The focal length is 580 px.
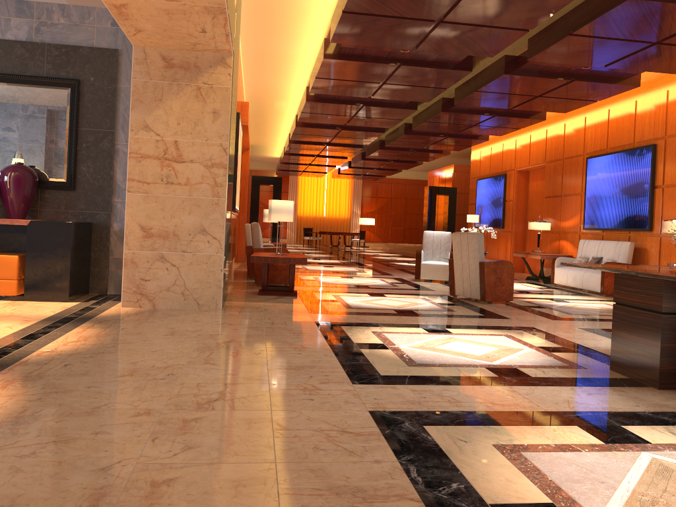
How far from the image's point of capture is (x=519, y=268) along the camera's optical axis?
1507 cm

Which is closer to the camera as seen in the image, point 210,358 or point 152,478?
point 152,478

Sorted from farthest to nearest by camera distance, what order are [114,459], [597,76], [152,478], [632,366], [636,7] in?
[597,76] > [636,7] > [632,366] > [114,459] > [152,478]

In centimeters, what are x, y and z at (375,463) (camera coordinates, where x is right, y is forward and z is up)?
(15, 236, -94)

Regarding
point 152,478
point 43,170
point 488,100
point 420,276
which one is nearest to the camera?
point 152,478

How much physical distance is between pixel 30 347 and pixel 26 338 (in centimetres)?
32

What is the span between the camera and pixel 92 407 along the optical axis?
2.87 metres

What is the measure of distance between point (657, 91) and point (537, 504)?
963 centimetres

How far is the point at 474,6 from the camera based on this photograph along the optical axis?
6009 mm

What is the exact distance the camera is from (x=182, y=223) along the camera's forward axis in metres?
6.19

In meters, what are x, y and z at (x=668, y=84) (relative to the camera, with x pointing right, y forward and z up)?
(5.40, 9.56, 2.38)

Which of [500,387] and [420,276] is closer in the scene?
[500,387]

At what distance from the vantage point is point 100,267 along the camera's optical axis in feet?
23.2

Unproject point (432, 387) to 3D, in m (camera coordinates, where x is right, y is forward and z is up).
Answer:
(0.57, 3.54, -0.95)

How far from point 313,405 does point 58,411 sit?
4.07 feet

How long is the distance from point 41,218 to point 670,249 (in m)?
9.13

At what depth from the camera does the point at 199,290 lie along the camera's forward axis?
6222mm

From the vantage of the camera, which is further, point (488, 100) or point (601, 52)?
point (488, 100)

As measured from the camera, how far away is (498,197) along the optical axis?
15907 millimetres

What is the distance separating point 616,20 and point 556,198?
7130mm

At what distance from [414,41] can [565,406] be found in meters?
5.15

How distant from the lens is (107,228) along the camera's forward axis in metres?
7.09

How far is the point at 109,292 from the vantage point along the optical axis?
281 inches
